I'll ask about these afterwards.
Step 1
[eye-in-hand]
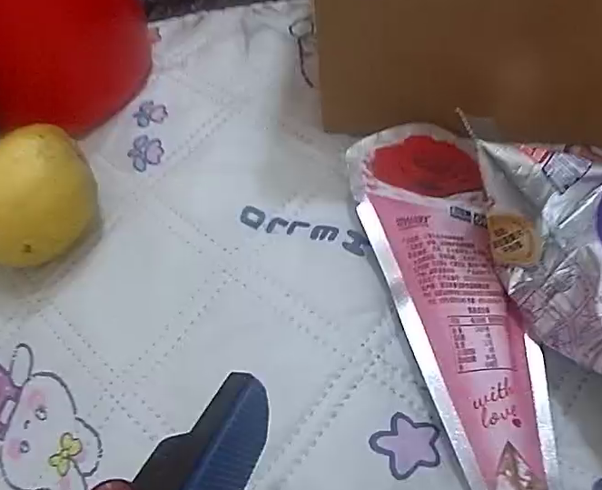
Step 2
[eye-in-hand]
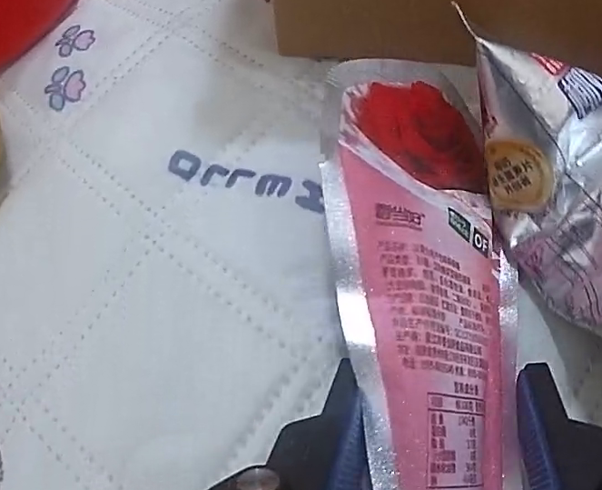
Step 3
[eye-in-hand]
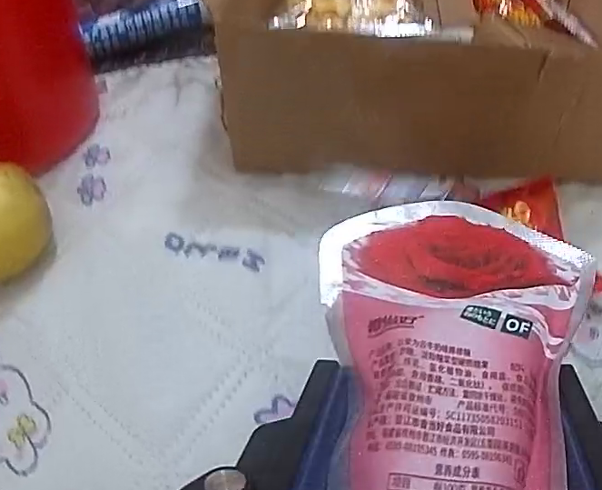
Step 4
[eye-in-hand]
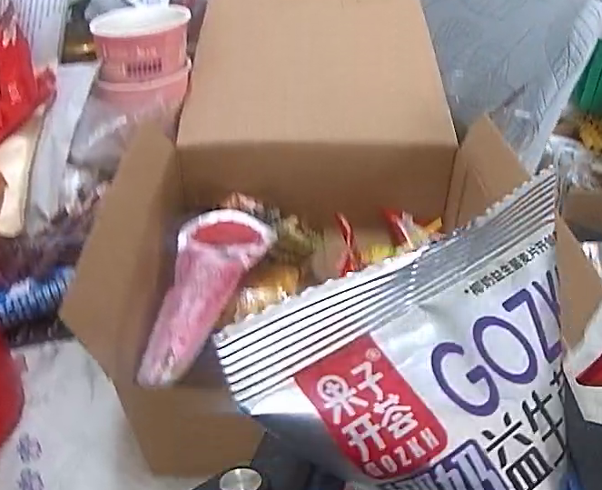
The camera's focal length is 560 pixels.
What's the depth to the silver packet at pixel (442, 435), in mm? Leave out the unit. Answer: 72
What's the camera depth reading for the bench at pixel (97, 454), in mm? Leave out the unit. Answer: 312
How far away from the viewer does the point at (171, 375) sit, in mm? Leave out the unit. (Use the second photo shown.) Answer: 137
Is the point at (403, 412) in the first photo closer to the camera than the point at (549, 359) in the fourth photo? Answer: No
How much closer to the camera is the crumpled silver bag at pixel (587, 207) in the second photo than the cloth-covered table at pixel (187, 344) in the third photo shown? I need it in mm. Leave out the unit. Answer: 117
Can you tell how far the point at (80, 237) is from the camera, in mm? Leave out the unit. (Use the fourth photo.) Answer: 406
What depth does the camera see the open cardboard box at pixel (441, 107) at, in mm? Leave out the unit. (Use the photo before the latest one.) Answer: 239
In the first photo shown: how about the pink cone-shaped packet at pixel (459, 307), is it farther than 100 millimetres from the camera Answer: Yes
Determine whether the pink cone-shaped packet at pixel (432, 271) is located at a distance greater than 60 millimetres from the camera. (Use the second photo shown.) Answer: Yes
